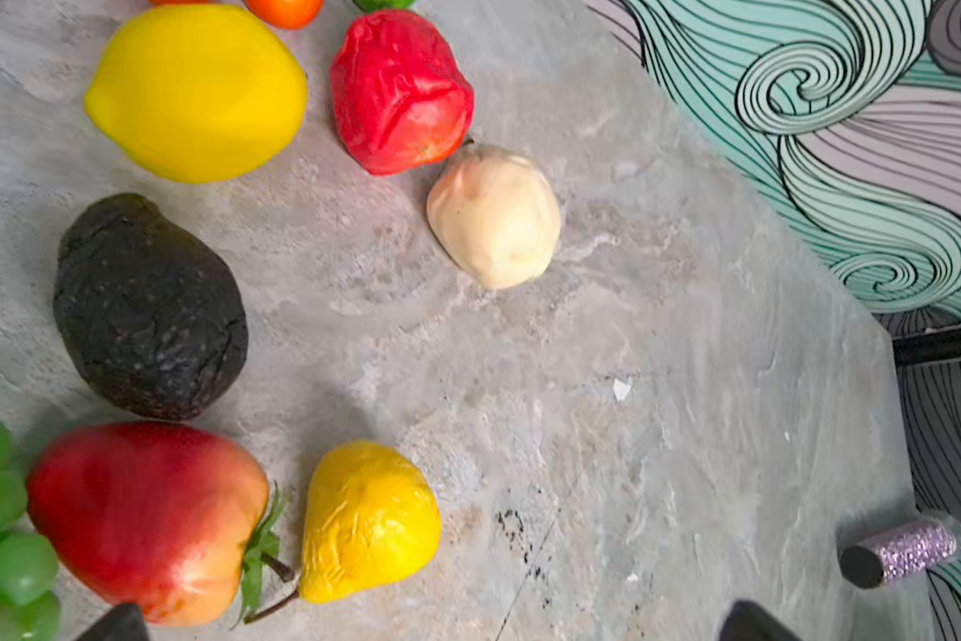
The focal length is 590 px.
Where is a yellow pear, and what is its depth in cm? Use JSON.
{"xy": [369, 522], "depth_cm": 22.2}
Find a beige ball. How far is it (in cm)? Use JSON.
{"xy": [495, 218], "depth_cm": 29.8}
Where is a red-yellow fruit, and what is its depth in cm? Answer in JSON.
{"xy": [150, 518], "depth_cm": 18.1}
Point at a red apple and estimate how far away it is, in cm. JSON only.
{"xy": [400, 90], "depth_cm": 27.7}
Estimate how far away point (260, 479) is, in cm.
20.6
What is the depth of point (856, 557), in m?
0.54
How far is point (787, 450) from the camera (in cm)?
54.2
